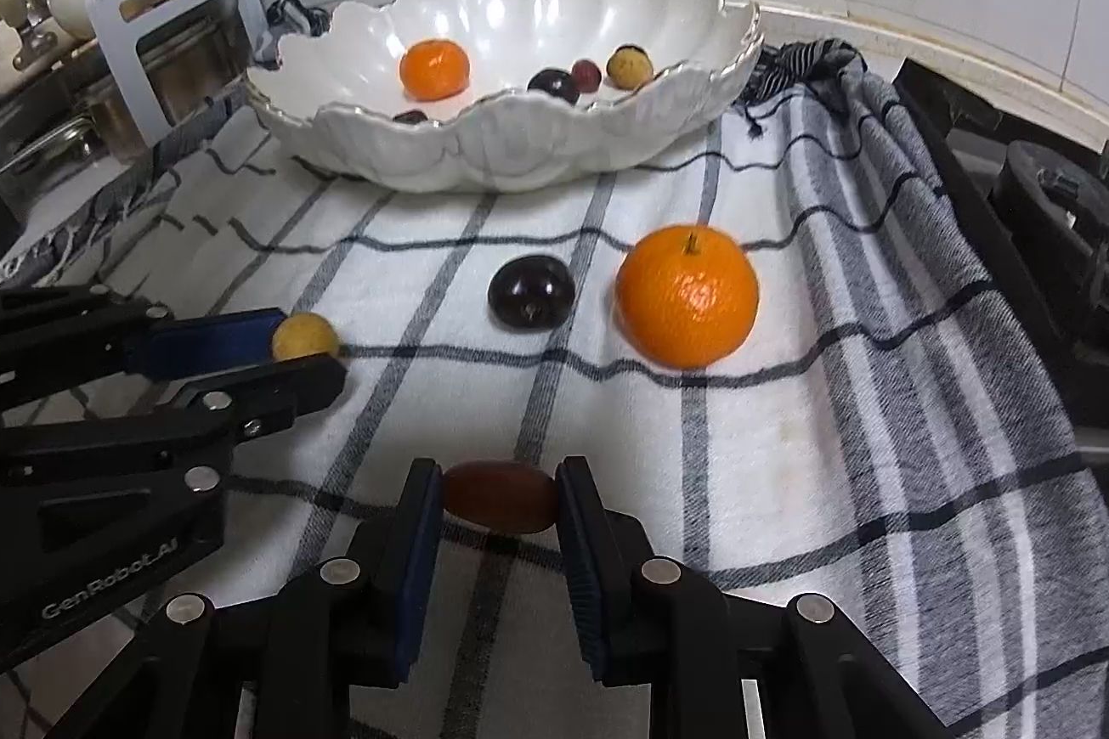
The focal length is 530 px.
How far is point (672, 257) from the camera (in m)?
0.147
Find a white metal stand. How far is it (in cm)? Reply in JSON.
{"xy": [177, 19], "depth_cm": 32.8}
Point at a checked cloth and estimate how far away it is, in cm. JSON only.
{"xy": [874, 427], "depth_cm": 11.8}
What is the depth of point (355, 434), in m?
0.162
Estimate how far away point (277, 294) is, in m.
0.213
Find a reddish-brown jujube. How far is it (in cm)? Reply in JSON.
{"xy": [501, 497], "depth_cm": 11.4}
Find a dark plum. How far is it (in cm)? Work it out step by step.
Position in the image: (531, 291)
Opposite edges: (487, 293), (574, 293)
Apparent size = 574 - 487 = 87 px
True size: about 2.9 cm
Depth = focal length * true size / apparent size = 530 * 2.9 / 87 = 17.7 cm
